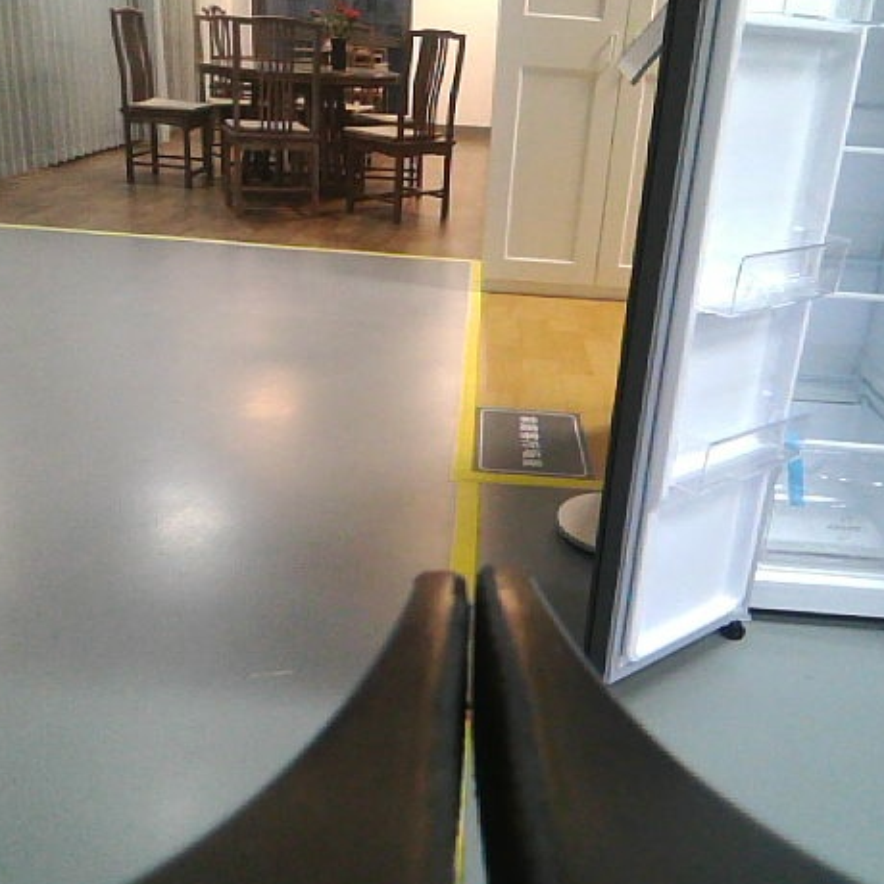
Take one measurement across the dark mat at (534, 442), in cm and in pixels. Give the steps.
Actual span: about 28.9 cm
Edges: (476, 439), (586, 446)
Span in the image = sqrt((586 - 476)^2 + (446 - 439)^2) = 110 px
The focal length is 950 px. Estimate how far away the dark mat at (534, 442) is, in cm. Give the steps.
Distance = focal length * actual span / span in the image = 950 * 28.9 / 110 = 249.6 cm
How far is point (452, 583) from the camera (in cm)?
11.2
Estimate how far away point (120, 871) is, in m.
1.188
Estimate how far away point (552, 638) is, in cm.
10.1
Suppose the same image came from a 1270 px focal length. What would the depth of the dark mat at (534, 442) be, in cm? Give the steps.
Distance = focal length * actual span / span in the image = 1270 * 28.9 / 110 = 333.7 cm
